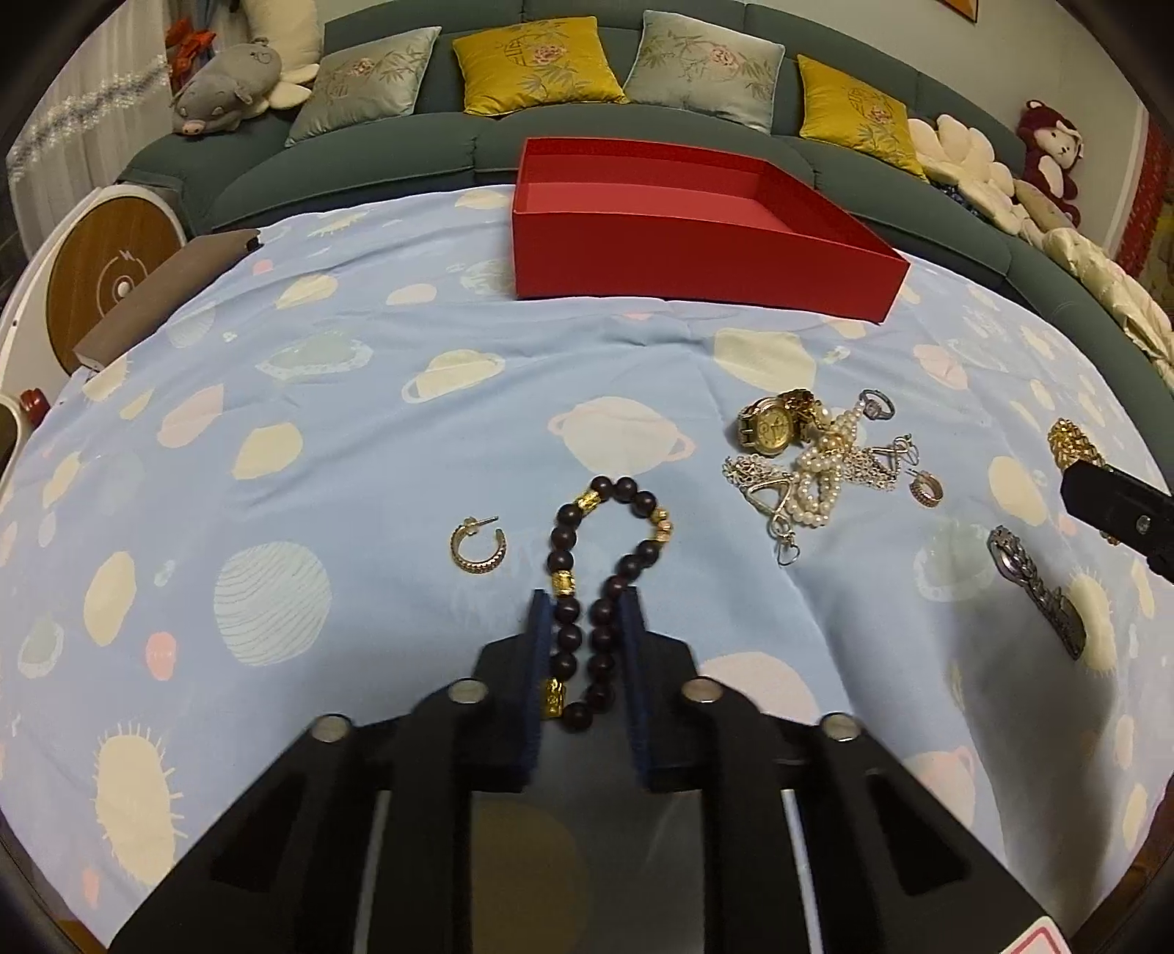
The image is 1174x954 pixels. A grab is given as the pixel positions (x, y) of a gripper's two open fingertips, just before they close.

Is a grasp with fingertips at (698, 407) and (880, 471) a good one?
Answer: Yes

